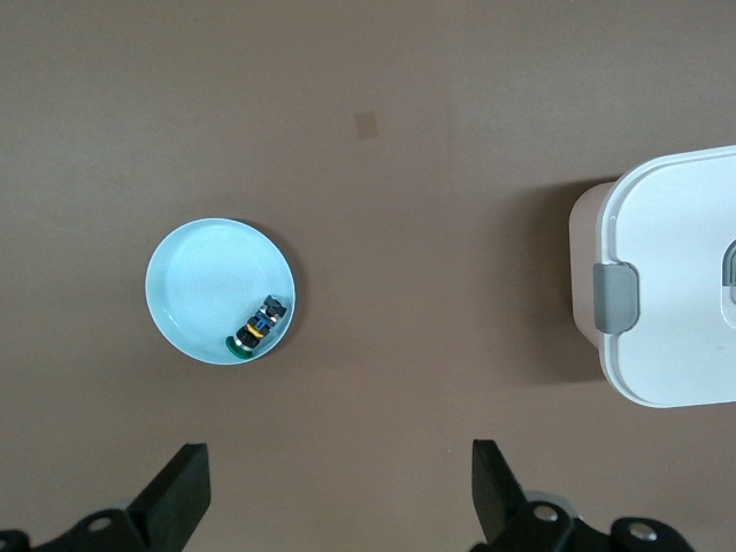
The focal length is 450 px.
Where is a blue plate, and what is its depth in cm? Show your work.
Pixel: (213, 270)
Opposite edges: (146, 291), (294, 291)
Apparent span = 294 - 146 = 148 px
Real span ≈ 18.5 cm
Depth = focal length · real span / apparent span = 450 · 18.5 / 148 = 56.2 cm
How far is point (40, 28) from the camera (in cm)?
51.5
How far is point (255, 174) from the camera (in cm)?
53.9
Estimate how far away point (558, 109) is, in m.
0.518
